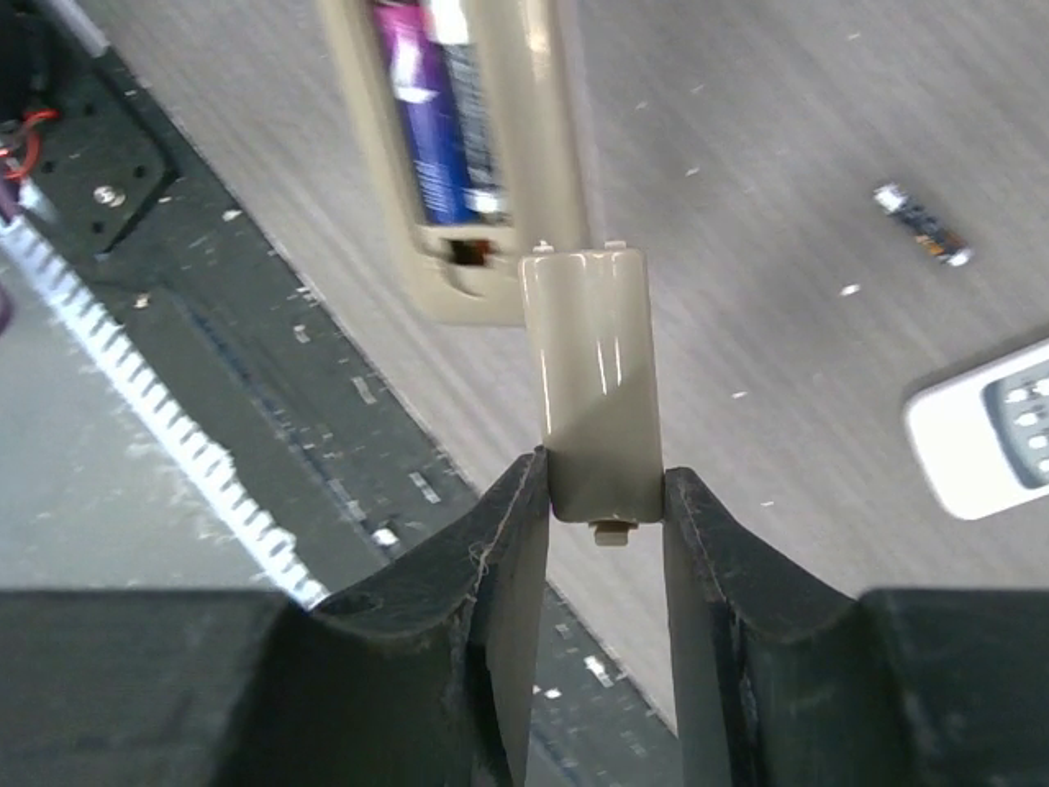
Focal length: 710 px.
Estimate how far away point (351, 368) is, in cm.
34.6
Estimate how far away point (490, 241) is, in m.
0.15
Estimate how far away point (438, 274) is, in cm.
15.7
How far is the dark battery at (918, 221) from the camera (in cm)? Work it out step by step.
True span ≈ 4.3 cm
Opposite edges: (879, 187), (965, 263)
Apparent span = √((965 - 879)² + (263 - 187)²) = 115 px
Distance = focal length · true span / apparent span = 710 · 4.3 / 115 = 26.5 cm
